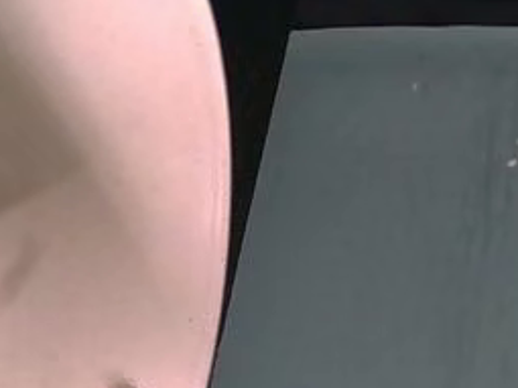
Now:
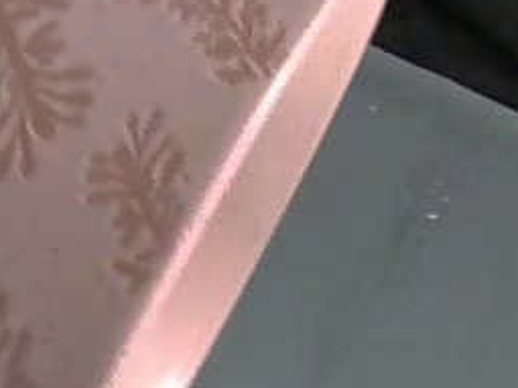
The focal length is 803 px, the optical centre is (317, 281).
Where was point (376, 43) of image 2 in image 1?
[392, 21]
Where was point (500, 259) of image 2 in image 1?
out of view
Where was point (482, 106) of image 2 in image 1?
out of view
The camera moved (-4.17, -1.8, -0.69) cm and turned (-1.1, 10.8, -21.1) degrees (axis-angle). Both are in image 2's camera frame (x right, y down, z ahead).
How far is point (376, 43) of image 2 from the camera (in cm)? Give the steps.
Same point in image 1: (392, 21)
Lens distortion: small
Corrected for the turn = (392, 21) rotated by (1.1, -10.8, 21.1) degrees = (335, 24)
Parallax in x = 335 - 376 = -41 px
Pixels from centre = 335 - 317 = 18 px
Depth = (focal length × move right - pixels from centre × move ahead) / parallax = (803 × (-4.17) - 18 × (-0.69)) / (-41) = (-3348.51 - (-12.42)) / (-41) = -3336.09 / (-41) = 81.4 cm
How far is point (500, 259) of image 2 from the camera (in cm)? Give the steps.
Same point in image 1: out of view, so can't triangulate
Depth by eye ≈ 86.5 cm
